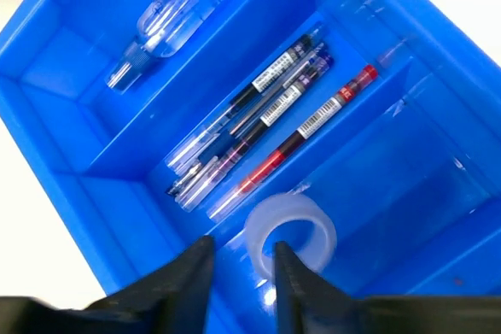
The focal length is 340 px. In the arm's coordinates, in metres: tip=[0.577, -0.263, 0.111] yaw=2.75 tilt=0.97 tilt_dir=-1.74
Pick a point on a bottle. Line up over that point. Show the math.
Bottle: at (168, 23)
Going straight down, the gripper lands at: (264, 242)
Offset right in the picture ≈ -0.076 m
Offset up in the picture ≈ 0.148 m
Picture right, in the arm's axes = (cos(yaw), sin(yaw)) = (cos(2.75), sin(2.75)) = (-0.924, 0.382)
Picture up, in the arm's axes = (-sin(yaw), cos(yaw)) = (-0.382, -0.924)
Move = offset right · picture right + offset up · picture up = -0.076 · (-0.924, 0.382) + 0.148 · (-0.382, -0.924) = (0.014, -0.166) m
Target = tip + move = (0.577, -0.263) + (0.014, -0.166) = (0.591, -0.429) m
Length of the move = √(0.014² + (-0.166)²) = 0.167 m
Lined up before moving (within 0.02 m)? 0.167 ≥ 0.02, so no
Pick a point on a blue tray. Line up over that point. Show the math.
Blue tray: at (417, 172)
Going straight down, the gripper lands at: (264, 242)
Offset right in the picture ≈ 0.083 m
Offset up in the picture ≈ 0.041 m
Picture right, in the arm's axes = (cos(yaw), sin(yaw)) = (cos(2.75), sin(2.75)) = (-0.924, 0.382)
Picture up, in the arm's axes = (-sin(yaw), cos(yaw)) = (-0.382, -0.924)
Move = offset right · picture right + offset up · picture up = 0.083 · (-0.924, 0.382) + 0.041 · (-0.382, -0.924) = (-0.092, -0.006) m
Target = tip + move = (0.577, -0.263) + (-0.092, -0.006) = (0.485, -0.269) m
Length of the move = √((-0.092)² + (-0.006)²) = 0.092 m
Lined up before moving (within 0.02 m)? 0.092 ≥ 0.02, so no
